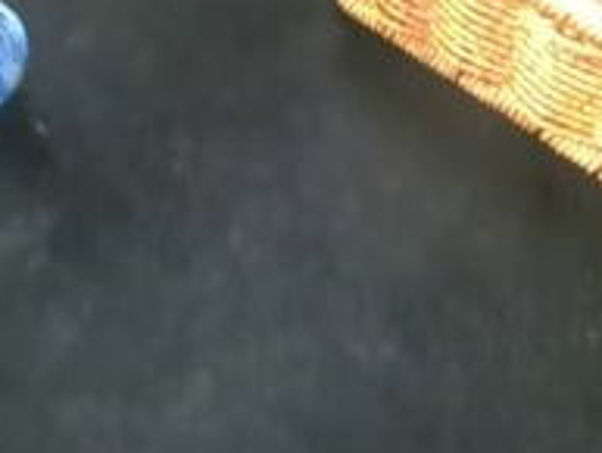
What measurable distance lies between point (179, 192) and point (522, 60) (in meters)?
0.115

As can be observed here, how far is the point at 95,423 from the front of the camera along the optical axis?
0.976 feet

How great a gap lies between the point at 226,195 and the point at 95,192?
0.043 meters

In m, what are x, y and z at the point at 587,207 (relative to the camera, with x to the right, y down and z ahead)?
(0.090, -0.006, 0.328)

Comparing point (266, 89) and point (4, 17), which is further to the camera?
point (266, 89)

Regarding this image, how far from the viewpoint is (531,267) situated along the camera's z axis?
1.048 feet

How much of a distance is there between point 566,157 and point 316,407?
0.116m

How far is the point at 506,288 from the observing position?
1.038 feet

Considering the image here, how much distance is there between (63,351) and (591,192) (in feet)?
0.567

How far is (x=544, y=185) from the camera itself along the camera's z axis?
1.086ft

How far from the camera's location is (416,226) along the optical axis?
325 millimetres

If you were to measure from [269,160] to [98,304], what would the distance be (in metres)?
0.073

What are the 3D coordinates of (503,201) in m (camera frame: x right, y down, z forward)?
(0.064, -0.008, 0.329)

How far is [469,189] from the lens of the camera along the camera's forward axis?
331 mm

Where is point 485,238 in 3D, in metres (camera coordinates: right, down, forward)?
(0.057, 0.003, 0.323)

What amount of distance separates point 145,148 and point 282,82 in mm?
52

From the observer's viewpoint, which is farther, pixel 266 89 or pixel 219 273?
pixel 266 89

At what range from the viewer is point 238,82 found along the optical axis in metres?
0.347

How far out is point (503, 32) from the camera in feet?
1.007

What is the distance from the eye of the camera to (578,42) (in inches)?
11.32
